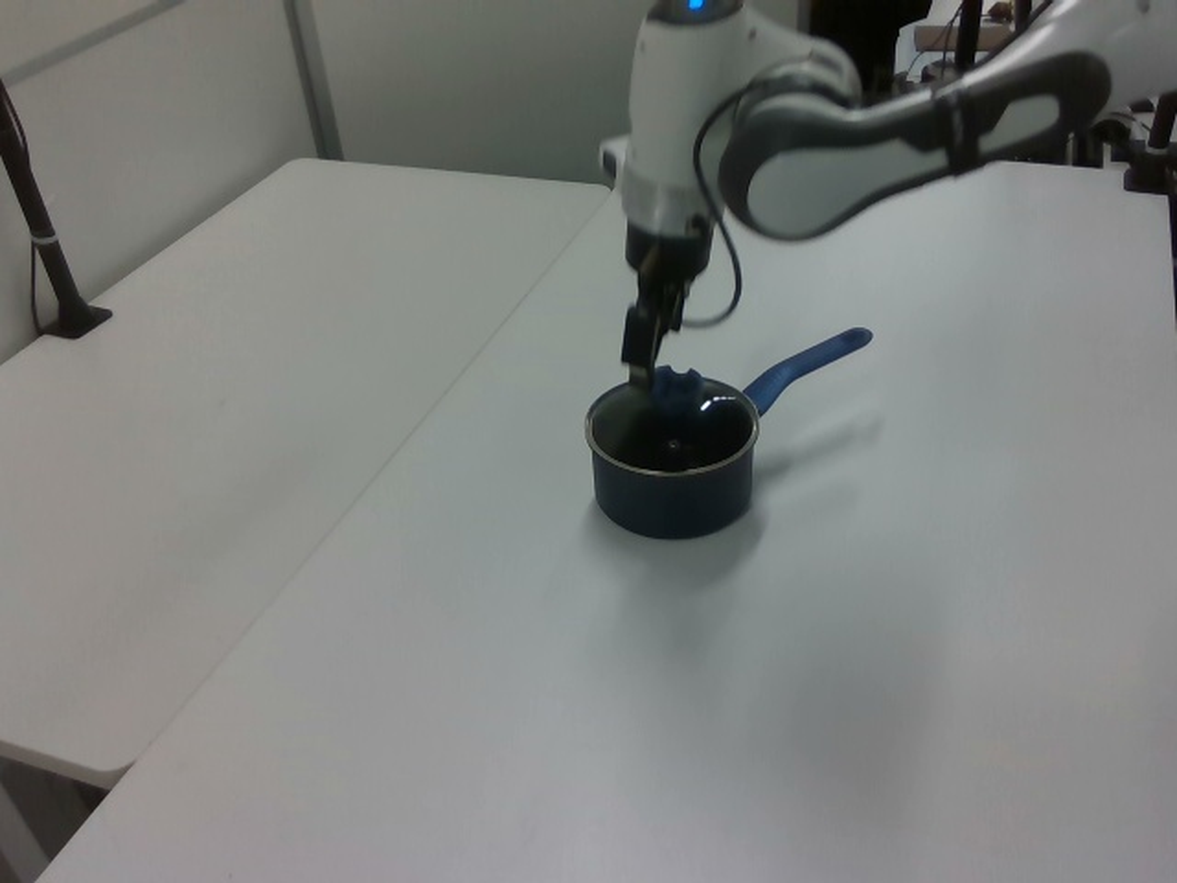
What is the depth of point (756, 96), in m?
0.81
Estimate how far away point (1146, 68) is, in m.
0.74
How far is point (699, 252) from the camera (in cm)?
94.1
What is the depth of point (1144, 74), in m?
0.74
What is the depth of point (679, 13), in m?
0.80
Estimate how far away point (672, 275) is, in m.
0.95
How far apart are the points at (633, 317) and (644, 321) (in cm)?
1.0
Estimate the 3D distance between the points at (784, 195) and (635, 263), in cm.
21.0
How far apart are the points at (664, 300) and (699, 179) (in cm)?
12.7
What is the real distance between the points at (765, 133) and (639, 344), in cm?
25.0
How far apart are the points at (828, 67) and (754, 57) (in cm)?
5.4
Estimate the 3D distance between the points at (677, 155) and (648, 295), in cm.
14.2
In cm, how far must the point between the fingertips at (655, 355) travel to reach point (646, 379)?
5.3
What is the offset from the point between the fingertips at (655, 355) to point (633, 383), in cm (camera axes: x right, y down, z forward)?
-2.3, 2.8, -4.5
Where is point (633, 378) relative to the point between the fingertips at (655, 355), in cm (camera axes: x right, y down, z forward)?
-2.3, 2.4, -5.0
